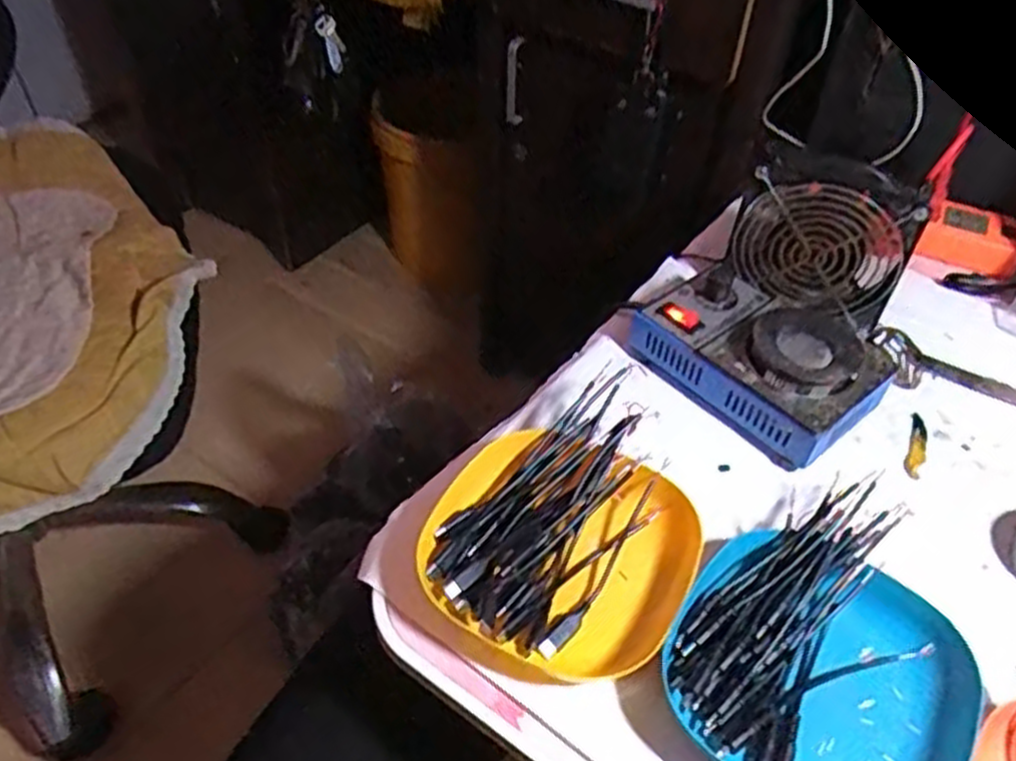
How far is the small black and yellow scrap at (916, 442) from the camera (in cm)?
52.5
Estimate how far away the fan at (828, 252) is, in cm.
56.5
